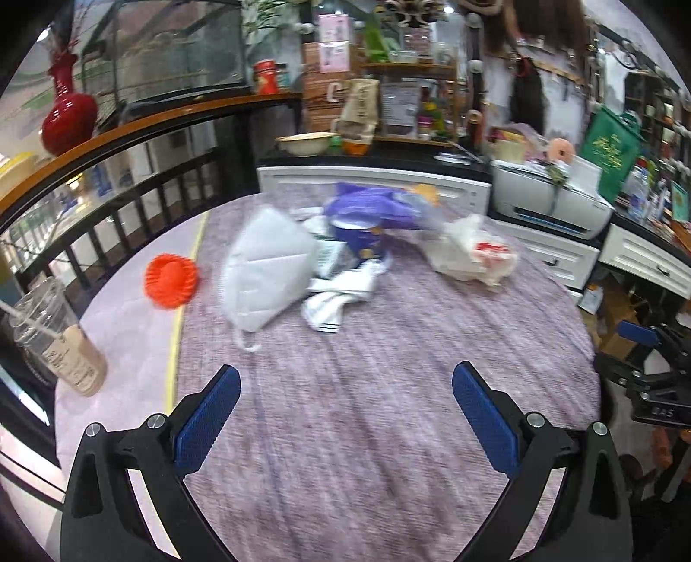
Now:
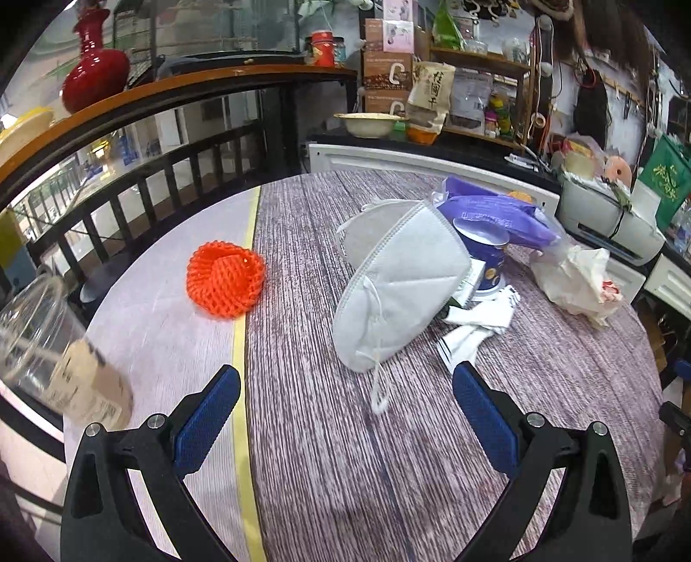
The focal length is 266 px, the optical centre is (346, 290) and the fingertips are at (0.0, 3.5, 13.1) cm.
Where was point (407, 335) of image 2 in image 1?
[276, 300]
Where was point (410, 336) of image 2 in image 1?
[282, 302]
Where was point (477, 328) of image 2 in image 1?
[338, 293]
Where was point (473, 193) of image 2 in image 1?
[354, 190]
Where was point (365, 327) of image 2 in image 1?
[237, 294]
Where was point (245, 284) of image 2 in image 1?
[182, 282]
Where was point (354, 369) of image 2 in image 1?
[245, 330]
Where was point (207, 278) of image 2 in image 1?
[157, 281]
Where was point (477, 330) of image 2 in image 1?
[338, 295]
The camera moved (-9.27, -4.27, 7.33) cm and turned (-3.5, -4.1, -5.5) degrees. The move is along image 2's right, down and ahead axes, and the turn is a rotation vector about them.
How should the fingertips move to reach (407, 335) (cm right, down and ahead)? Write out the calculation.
Match in image 1: (276, 300)
Lens distortion: small
Corrected for the turn = (276, 300) rotated by (3.5, 4.1, 5.5) degrees = (296, 278)
Disparity in x = 296 - 407 = -111 px
Pixels from centre = 296 - 346 = -50 px
Depth = (focal length · move right - pixels from centre · move ahead) / disparity = (266 · (-9.27) - (-50) · 7.33) / (-111) = (-2465.82 - (-366.5)) / (-111) = -2099.32 / (-111) = 18.9 cm
Right of the camera = (x - centre x) · depth / focal length = (407 - 346) · 18.9 / 266 = 4.3 cm
Down from the camera = (y - centre y) · depth / focal length = (335 - 290) · 18.9 / 266 = 3.2 cm
Offset = (right, down, depth) - fingertips = (4.3, 3.2, 18.9) - (0.0, 3.5, 13.1) = (4.3, -0.3, 5.8) cm
Between the fingers? no
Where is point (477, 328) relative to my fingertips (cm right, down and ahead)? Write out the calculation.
Match in image 1: (338, 293)
Lens distortion: too large to triangulate
Estimated depth ≈ 19.4 cm
Right of the camera ≈ 10.5 cm
Down from the camera ≈ 3.1 cm
Offset = (right, down, depth) - fingertips = (10.5, 3.1, 19.4) - (0.0, 3.5, 13.1) = (10.5, -0.4, 6.3) cm
Between the fingers? no
